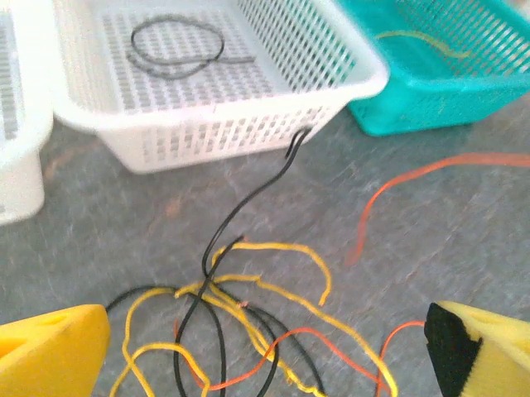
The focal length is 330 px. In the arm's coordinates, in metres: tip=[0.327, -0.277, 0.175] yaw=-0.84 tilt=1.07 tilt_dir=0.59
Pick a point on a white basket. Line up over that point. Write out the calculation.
White basket: pixel (315, 64)
Going straight down, the gripper lands at: (214, 378)
Offset right in the image: about 0.078 m
Offset up in the image: about 0.289 m
Image right, in the arm's axes = (cos(yaw), sin(yaw)) = (cos(-0.84), sin(-0.84)) = (0.667, -0.745)
Image up, in the arm's axes = (-sin(yaw), cos(yaw)) = (0.745, 0.667)
Move = offset right * image right + offset up * image up = 0.078 * (0.667, -0.745) + 0.289 * (0.745, 0.667) = (0.267, 0.135) m
Target = tip + move = (0.327, -0.277) + (0.267, 0.135) = (0.594, -0.142) m
Distance to move = sqrt(0.267^2 + 0.135^2) = 0.299 m
Lined up to begin with (within 0.02 m)? 0.299 >= 0.02, so no
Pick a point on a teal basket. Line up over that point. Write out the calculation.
Teal basket: pixel (435, 90)
Going straight down, the gripper lands at: (214, 378)
Offset right in the image: about 0.165 m
Offset up in the image: about 0.214 m
Image right, in the arm's axes = (cos(yaw), sin(yaw)) = (cos(-0.84), sin(-0.84)) = (0.667, -0.745)
Image up, in the arm's axes = (-sin(yaw), cos(yaw)) = (0.745, 0.667)
Move = offset right * image right + offset up * image up = 0.165 * (0.667, -0.745) + 0.214 * (0.745, 0.667) = (0.269, 0.020) m
Target = tip + move = (0.327, -0.277) + (0.269, 0.020) = (0.596, -0.257) m
Distance to move = sqrt(0.269^2 + 0.020^2) = 0.270 m
Lined up to begin with (within 0.02 m)? 0.270 >= 0.02, so no
